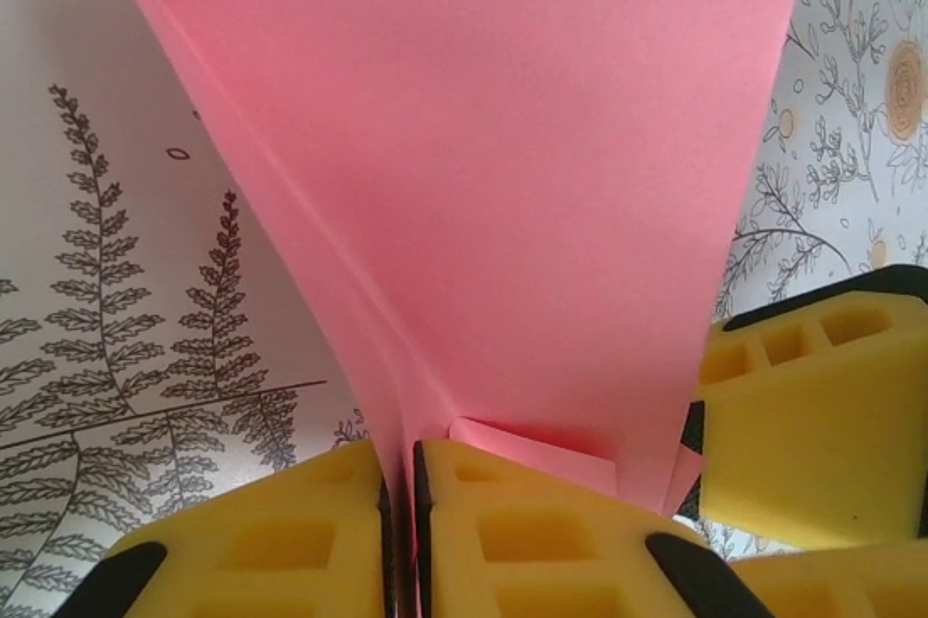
How far to go forward till I'm level with the plane @ [490, 125]?
(A) 0.05 m
(B) 0.03 m
(B)
Is the target, the plane @ [490, 125], left or right of where the fingers are?
(A) right
(B) left
(A)
In the gripper's frame, what's the up/down move from the current aim to the plane @ [490, 125]?
(A) 0.04 m up
(B) 0.04 m down
(A)
